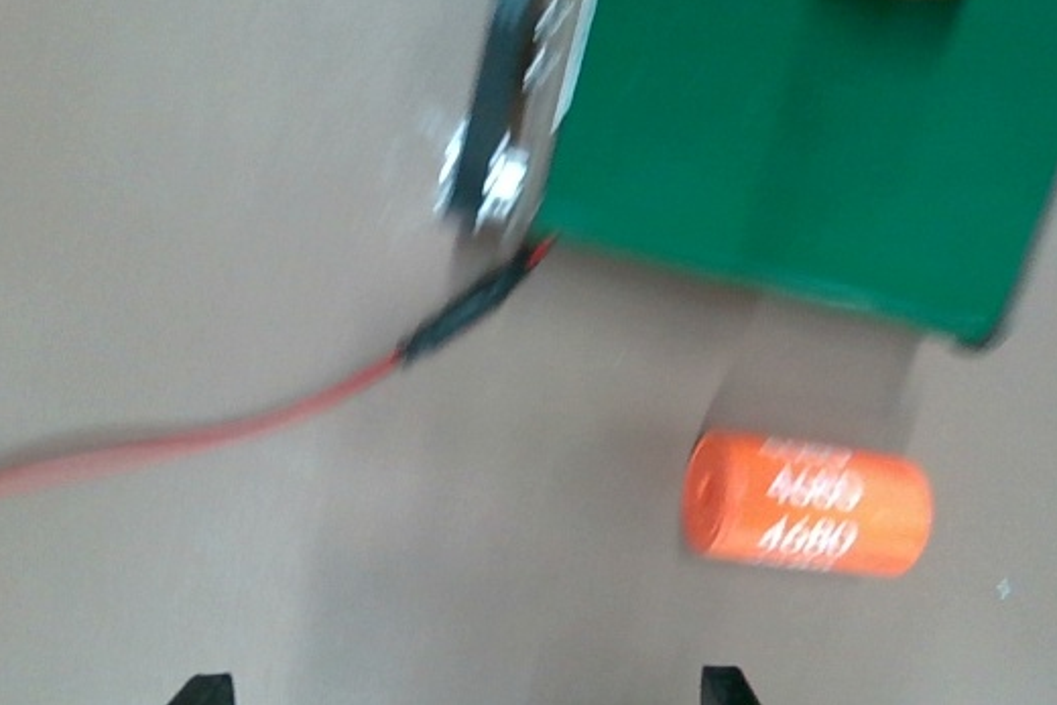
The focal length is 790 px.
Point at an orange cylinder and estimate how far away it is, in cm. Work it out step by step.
Location: (767, 502)
Edge pixels: (683, 489), (929, 524)
Size in the image = √((929 - 683)² + (524 - 489)²) = 248 px
Real size ≈ 8.9 cm
Distance from the camera = focal length · real size / size in the image = 790 · 8.9 / 248 = 28.4 cm
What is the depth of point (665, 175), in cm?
22.5
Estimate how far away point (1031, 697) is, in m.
0.360
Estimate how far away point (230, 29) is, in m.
0.266
